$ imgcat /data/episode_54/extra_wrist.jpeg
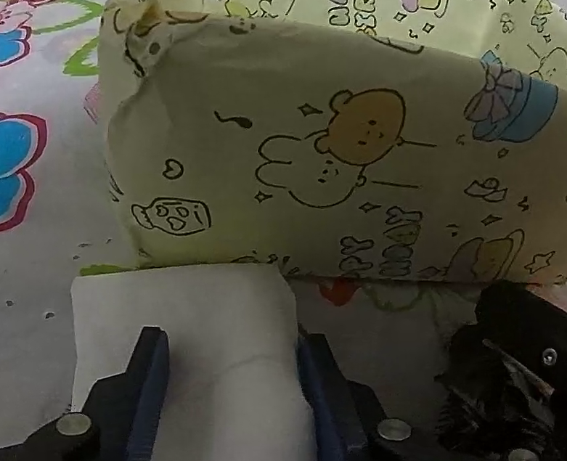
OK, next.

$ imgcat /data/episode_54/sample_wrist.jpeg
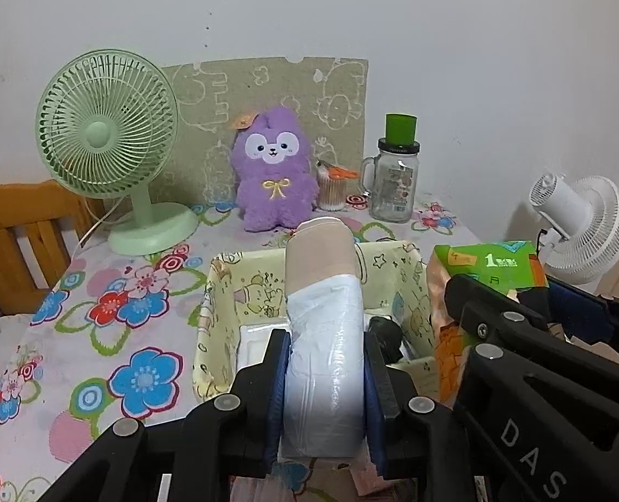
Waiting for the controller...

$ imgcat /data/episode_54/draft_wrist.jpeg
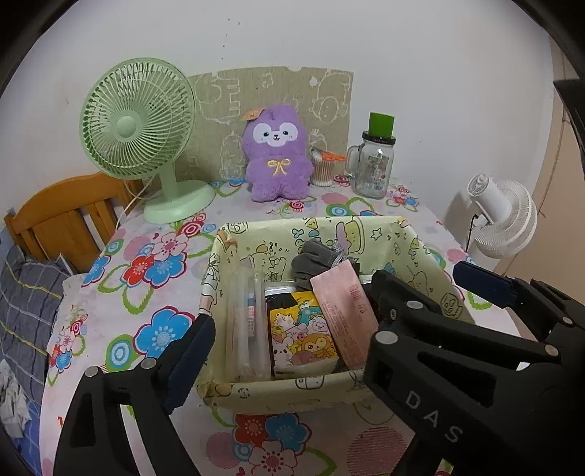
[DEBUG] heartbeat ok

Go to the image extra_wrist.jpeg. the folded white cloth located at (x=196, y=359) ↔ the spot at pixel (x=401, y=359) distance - 0.079m
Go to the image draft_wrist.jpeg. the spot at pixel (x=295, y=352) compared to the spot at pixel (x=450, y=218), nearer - The spot at pixel (x=295, y=352)
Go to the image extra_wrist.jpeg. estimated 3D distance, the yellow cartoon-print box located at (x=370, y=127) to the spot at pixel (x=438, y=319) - 0.096m
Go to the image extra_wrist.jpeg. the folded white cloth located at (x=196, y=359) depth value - 0.114m
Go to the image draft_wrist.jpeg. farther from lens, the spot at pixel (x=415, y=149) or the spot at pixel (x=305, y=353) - The spot at pixel (x=415, y=149)
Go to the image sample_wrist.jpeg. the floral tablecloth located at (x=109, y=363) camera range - 0.305m
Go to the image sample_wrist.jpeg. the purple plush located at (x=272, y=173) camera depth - 0.531m
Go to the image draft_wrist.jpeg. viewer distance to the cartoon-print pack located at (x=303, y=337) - 0.168m
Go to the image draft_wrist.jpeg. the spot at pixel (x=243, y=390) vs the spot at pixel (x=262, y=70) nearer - The spot at pixel (x=243, y=390)
